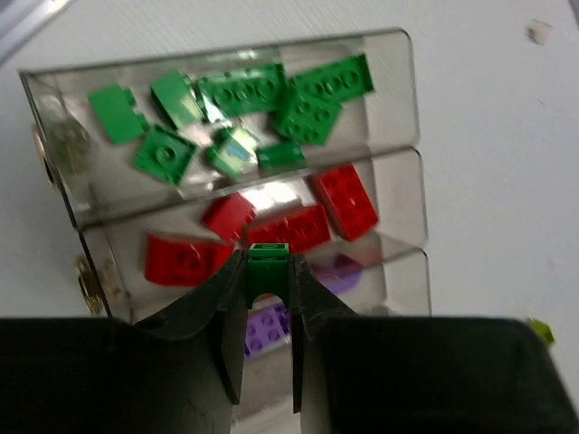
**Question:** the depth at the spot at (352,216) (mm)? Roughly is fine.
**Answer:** 288

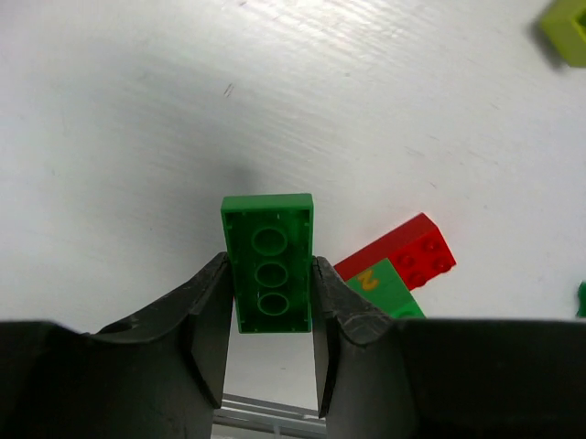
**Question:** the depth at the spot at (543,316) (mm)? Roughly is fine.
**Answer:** 263

